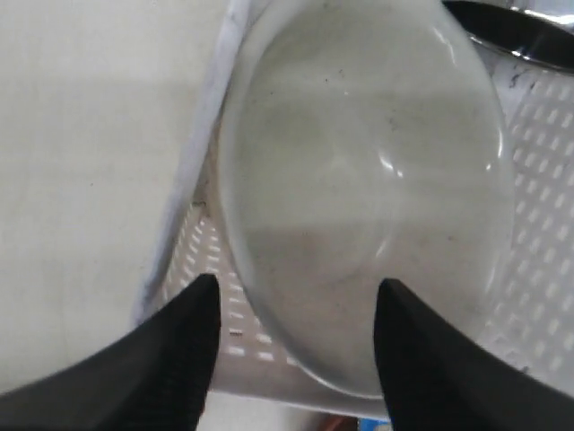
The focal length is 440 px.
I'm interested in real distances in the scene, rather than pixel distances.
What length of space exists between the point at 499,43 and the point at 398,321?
142mm

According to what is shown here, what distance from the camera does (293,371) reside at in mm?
129

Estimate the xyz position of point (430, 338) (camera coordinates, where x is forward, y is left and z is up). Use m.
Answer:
(0.085, -0.027, -0.027)

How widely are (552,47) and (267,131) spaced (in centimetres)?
12.2

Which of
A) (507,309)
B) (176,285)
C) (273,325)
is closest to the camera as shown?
(273,325)

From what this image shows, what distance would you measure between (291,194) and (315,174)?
0.014 m

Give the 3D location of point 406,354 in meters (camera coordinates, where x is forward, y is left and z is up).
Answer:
(0.093, -0.025, -0.033)

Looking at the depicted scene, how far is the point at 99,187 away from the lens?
0.182 m

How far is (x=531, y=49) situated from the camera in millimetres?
185

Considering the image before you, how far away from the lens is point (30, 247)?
0.186m

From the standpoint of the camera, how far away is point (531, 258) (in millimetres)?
176

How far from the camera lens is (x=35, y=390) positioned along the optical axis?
2.47 inches

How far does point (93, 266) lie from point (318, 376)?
120 mm

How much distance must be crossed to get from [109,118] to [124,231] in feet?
0.158

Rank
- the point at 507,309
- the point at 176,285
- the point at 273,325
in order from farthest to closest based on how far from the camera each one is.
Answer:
1. the point at 176,285
2. the point at 507,309
3. the point at 273,325

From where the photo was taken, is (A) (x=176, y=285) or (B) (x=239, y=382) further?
(A) (x=176, y=285)

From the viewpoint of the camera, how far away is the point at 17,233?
18.3cm

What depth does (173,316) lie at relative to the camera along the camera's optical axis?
0.091m

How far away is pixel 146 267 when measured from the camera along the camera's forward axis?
19.8cm

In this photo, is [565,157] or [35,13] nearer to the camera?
[35,13]

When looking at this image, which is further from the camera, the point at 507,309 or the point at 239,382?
the point at 507,309

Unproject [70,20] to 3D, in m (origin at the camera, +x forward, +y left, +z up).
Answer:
(0.160, 0.077, 0.063)
